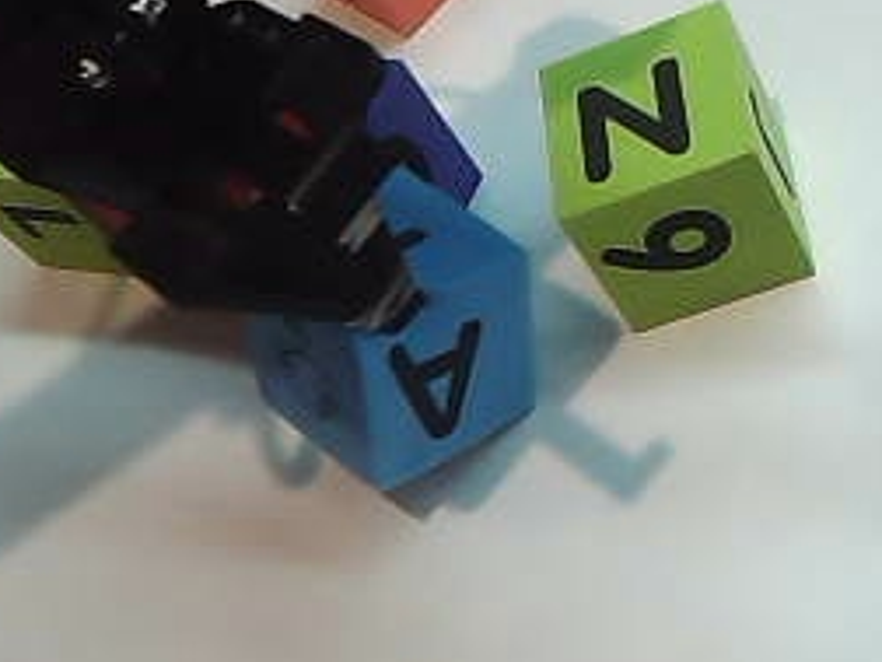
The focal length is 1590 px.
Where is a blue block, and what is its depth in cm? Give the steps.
Position in the image: (397, 404)
Edge pixels: (315, 442), (510, 242)
Span in the image = √((510 − 315)² + (442 − 242)²) = 279 px
True span ≈ 7.0 cm
Distance from the camera = focal length × true span ÷ span in the image = 1590 × 7.0 ÷ 279 = 39.9 cm
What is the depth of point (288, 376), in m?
0.39
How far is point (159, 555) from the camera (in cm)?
43.4
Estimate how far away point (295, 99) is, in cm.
27.3
